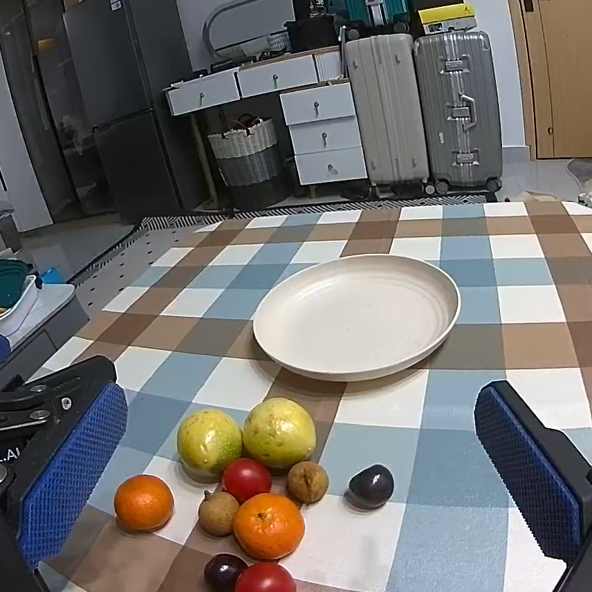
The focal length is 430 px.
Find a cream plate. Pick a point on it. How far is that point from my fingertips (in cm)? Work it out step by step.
Where the fingertips would meet: pixel (304, 384), depth ≈ 12.9 cm
Cream plate: pixel (355, 317), depth ≈ 38.0 cm
Ahead = object depth - fingertip depth = 38.0 - 12.9 = 25.1 cm
Right of the fingertips ≈ 4.8 cm
Down from the fingertips ≈ 0.8 cm
Total distance = √(ahead² + right² + down²) = √(25.1² + 4.8² + 0.8²) = 25.6 cm
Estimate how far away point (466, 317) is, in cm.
35.0
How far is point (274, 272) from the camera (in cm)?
49.9
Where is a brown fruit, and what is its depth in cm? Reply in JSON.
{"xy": [306, 482], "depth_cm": 21.9}
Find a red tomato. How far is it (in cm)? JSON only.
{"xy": [263, 588], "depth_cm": 15.6}
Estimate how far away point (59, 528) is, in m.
0.06
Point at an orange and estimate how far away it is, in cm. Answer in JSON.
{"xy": [267, 523], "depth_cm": 18.8}
